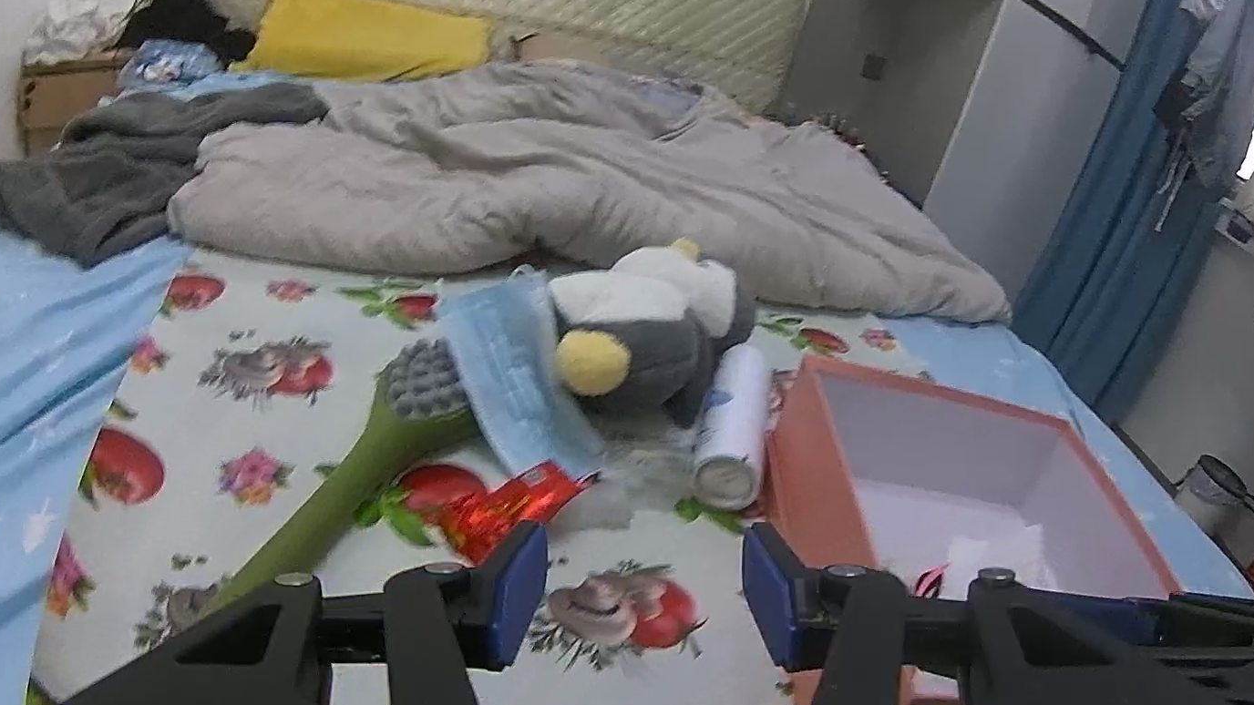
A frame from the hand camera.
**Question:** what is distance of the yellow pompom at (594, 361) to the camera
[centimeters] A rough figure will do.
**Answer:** 52 cm.

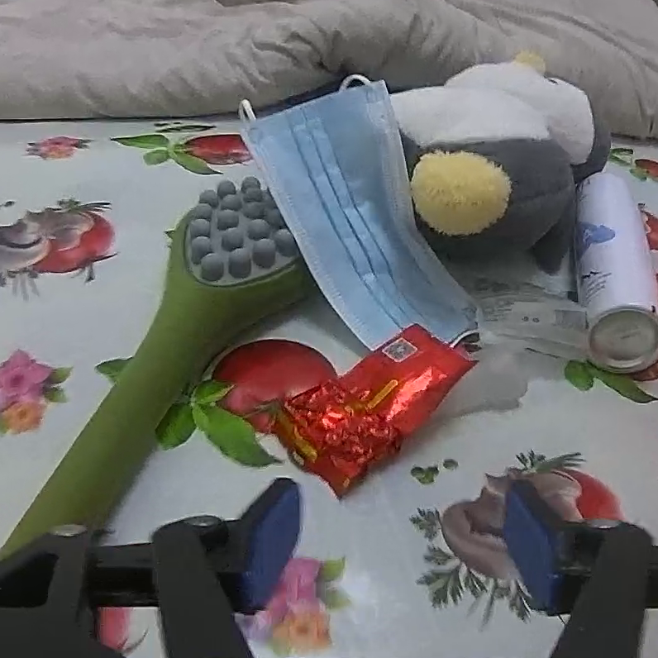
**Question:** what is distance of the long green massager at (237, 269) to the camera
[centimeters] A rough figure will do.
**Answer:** 33 cm.

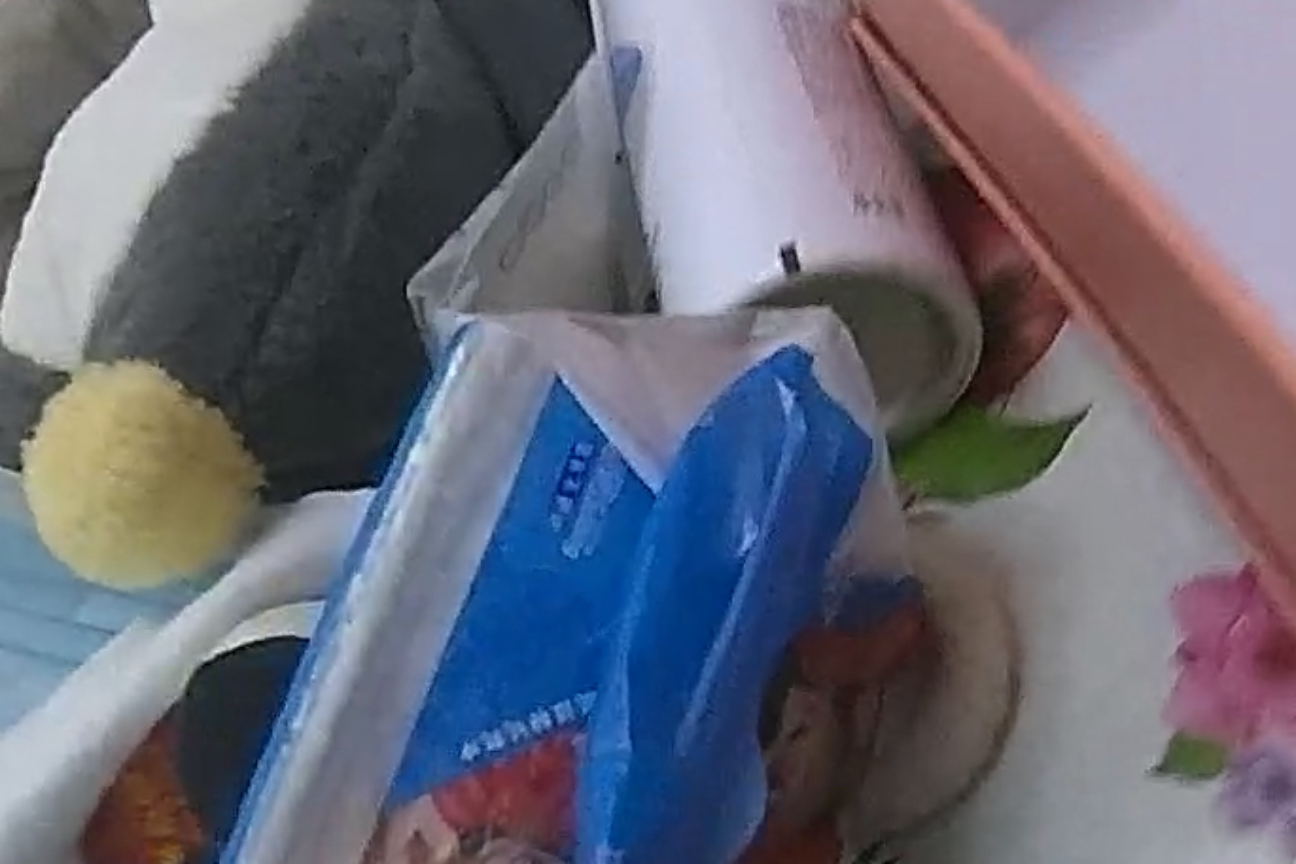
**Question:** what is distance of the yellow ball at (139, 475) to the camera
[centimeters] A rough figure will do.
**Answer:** 28 cm.

